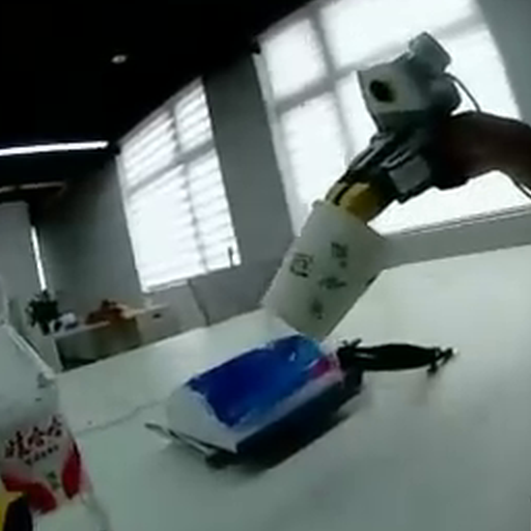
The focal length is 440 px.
Prompt: what is distance of the cup to the camera
Response: The camera is 11.4 in from the cup.

Prompt: how long is the thing, the cup
Response: Probably 3.3 in.

Prompt: Looking at the cup, how wide is it?
Response: Best guess: 2.3 in.

